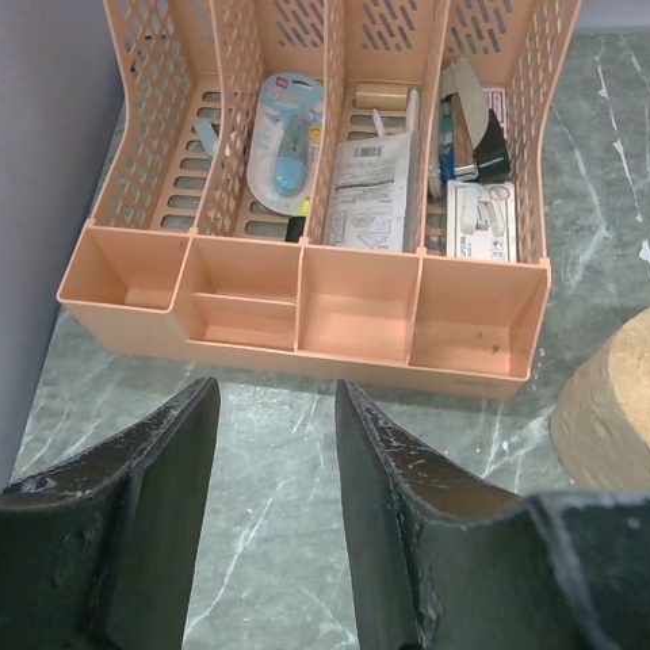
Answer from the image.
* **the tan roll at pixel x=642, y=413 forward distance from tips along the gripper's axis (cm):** 6.6
